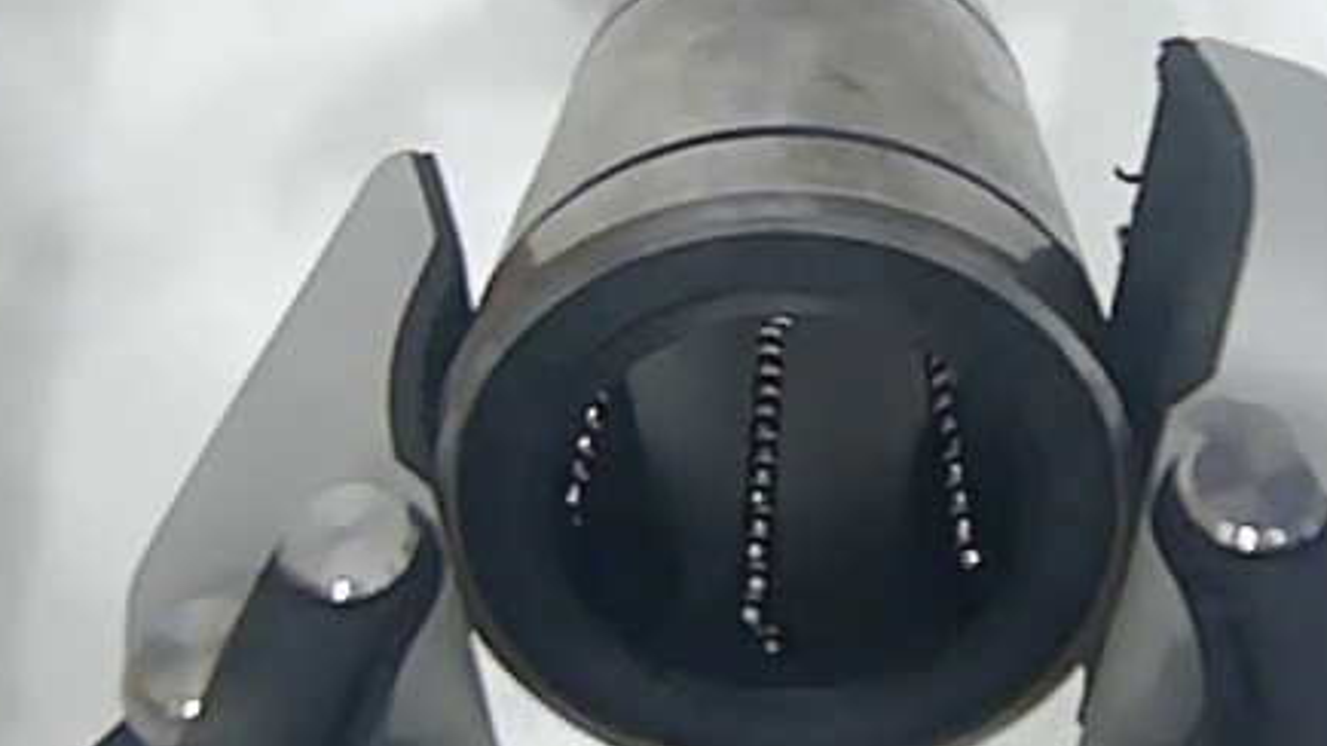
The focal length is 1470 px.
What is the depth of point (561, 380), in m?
0.10
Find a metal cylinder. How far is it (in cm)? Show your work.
Pixel: (781, 472)
Opposite edges: (445, 438), (1091, 285)
Apparent size = sqrt((1091 - 445)^2 + (438 - 285)^2) = 664 px
Real size: about 4.6 cm
Depth = focal length * real size / apparent size = 1470 * 4.6 / 664 = 10.2 cm
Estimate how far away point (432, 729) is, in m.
0.09
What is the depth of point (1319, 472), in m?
0.09
